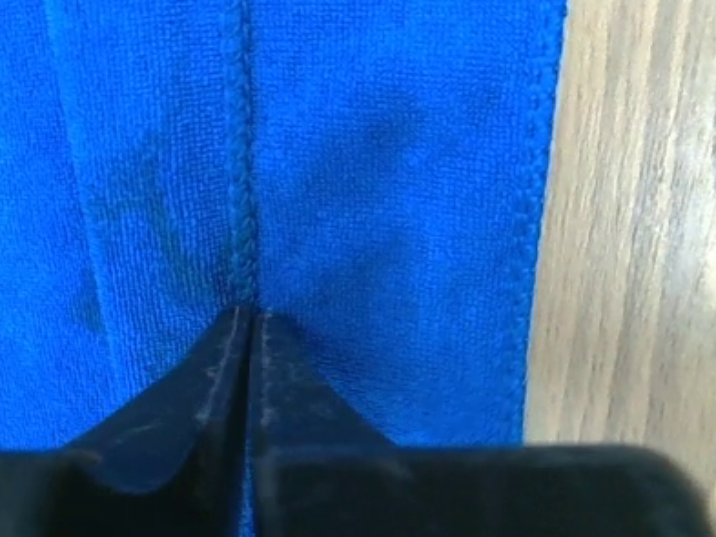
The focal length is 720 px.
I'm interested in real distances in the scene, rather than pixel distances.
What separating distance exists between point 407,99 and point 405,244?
28 mm

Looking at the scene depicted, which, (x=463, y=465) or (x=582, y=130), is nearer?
(x=463, y=465)

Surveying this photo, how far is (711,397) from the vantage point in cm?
14.2

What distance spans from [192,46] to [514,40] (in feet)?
0.187

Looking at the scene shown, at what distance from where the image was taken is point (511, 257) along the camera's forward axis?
13.7cm

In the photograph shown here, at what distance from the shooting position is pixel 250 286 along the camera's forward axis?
0.476ft

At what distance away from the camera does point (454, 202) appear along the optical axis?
0.134 m

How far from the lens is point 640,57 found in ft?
0.404

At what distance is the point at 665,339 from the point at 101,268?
4.42 inches

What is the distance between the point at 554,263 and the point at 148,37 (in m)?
0.086

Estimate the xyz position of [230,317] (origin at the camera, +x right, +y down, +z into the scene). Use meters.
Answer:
(-0.024, 0.009, 0.133)

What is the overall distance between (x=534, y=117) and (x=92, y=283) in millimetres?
96

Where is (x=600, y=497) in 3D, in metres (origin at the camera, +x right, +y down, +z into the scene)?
(0.011, 0.011, 0.034)

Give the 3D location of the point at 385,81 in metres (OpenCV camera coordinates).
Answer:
(0.005, -0.034, 0.128)

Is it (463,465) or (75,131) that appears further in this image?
(75,131)

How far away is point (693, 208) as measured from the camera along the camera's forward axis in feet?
0.428

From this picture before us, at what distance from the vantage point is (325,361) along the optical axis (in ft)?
0.493

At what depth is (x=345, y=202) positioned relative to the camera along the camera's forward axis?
13.6 cm

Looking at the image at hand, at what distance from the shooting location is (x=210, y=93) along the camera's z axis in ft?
0.428

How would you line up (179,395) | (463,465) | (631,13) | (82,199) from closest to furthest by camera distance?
(463,465)
(179,395)
(631,13)
(82,199)

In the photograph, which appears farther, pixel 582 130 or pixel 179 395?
pixel 582 130

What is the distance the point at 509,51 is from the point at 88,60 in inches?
3.03

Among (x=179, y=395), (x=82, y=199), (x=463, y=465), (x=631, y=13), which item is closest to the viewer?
(x=463, y=465)
